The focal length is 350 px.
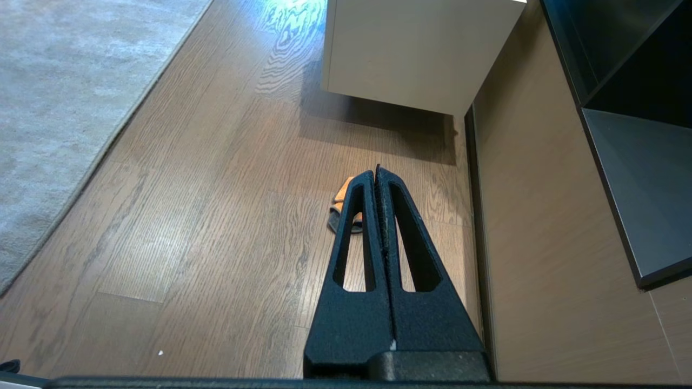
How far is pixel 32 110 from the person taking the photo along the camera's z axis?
2.829ft

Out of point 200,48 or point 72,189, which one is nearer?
point 72,189

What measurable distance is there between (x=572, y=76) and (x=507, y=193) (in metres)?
0.250

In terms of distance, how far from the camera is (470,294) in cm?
74.7

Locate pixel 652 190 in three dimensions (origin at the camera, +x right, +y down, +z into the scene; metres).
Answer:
(0.400, -0.002, 0.442)

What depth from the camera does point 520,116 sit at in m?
0.719

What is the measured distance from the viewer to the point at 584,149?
507 millimetres

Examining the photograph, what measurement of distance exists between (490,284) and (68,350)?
79.9cm

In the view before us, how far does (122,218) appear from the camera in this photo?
74.4 centimetres

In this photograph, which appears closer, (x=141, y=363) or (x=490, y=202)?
(x=141, y=363)

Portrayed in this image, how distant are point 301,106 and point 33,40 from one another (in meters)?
0.800

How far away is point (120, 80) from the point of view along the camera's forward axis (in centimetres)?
95.6

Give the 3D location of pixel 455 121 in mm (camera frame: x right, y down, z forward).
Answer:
(338, -218, 1061)

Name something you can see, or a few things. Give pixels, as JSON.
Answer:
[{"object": "cloth", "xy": [339, 201]}]

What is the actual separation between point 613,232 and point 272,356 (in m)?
0.572

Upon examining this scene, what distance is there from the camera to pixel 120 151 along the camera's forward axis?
837mm

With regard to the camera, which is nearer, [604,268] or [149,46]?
[604,268]

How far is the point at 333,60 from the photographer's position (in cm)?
80.9
